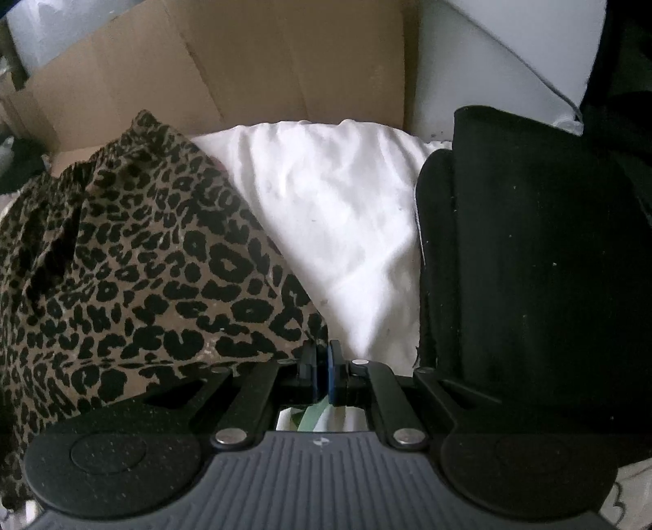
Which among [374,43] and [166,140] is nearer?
[374,43]

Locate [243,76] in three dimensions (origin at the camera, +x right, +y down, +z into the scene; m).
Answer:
(-0.095, -0.226, 0.279)

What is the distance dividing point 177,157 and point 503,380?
343mm

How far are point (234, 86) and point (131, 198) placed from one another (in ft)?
0.569

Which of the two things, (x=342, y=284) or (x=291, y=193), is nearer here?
(x=342, y=284)

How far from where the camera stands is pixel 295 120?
325mm

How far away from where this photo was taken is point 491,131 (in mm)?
232

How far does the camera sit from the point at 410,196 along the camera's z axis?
23.1 cm

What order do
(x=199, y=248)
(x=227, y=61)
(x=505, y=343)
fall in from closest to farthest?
(x=505, y=343) < (x=199, y=248) < (x=227, y=61)

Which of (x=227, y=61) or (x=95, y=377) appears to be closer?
(x=95, y=377)

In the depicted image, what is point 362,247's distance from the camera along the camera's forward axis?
215 millimetres

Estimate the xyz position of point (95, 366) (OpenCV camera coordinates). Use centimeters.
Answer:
(-16.1, 6.3, 16.0)

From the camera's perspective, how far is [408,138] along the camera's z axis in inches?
10.68

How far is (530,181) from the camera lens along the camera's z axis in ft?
0.621

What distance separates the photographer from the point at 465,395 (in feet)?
0.234

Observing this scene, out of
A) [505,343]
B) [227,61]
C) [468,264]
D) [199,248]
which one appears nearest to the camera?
[505,343]

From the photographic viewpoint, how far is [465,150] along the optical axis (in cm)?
23.2

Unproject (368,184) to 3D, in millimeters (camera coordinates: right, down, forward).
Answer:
(34, -75, 241)

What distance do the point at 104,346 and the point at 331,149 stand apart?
25.3 cm

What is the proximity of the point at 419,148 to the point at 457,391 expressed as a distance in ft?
0.820

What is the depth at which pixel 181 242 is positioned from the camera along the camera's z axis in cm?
22.4

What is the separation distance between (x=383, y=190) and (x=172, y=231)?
0.588ft
